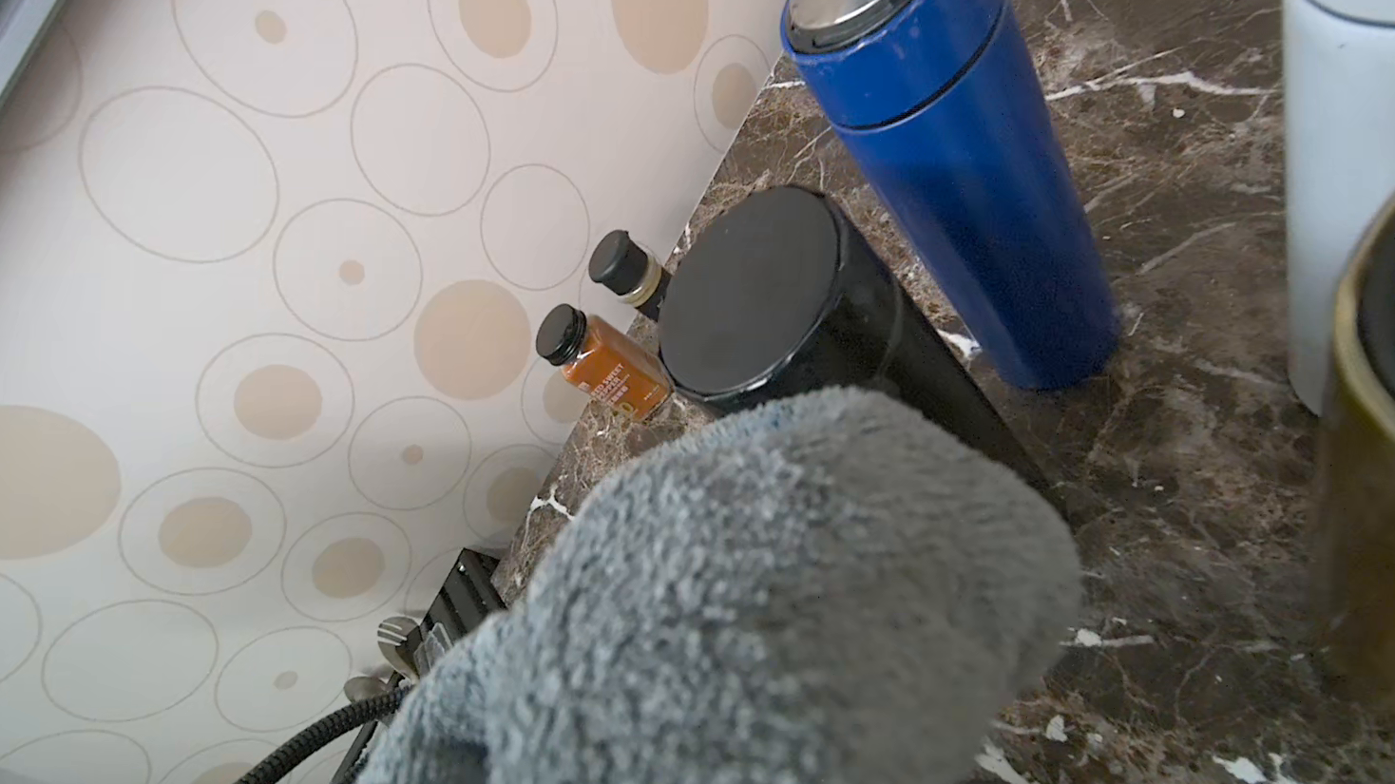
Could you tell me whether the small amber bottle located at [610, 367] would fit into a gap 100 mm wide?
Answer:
yes
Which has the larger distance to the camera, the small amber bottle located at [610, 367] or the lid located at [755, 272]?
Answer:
the small amber bottle
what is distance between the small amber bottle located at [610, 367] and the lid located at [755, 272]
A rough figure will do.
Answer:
325 mm
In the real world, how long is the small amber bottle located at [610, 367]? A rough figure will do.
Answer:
111 mm
